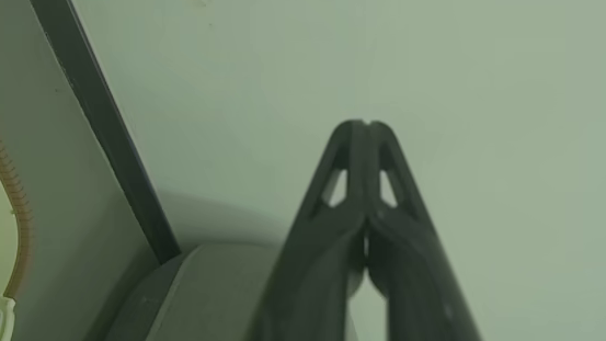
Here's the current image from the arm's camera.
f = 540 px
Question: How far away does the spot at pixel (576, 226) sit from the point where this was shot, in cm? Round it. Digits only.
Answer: 65

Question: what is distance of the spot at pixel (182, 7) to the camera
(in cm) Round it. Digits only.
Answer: 59

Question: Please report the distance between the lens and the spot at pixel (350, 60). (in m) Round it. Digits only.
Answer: 0.60

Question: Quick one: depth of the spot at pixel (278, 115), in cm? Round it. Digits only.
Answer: 66

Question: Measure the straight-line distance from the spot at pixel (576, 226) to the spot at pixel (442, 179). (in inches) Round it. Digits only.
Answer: 7

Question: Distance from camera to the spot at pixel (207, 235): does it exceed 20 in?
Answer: Yes.

